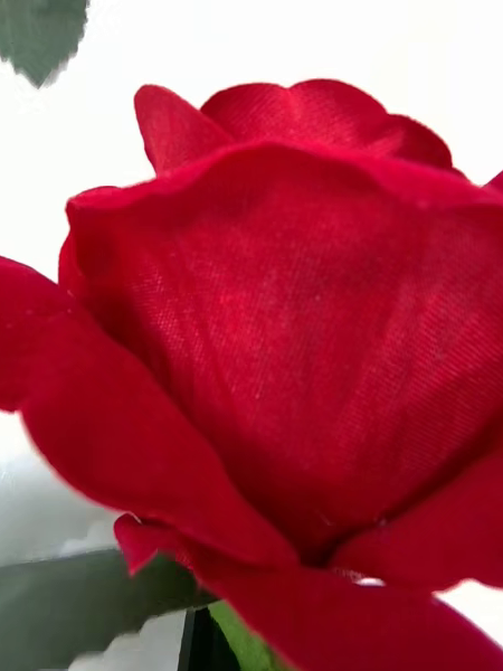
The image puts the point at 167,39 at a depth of 98 mm.
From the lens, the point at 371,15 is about 98 mm away.
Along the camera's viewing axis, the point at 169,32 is 98 mm out.
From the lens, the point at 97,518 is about 102 mm away.
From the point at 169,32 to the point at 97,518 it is 113 mm.
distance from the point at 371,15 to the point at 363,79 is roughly 15 mm
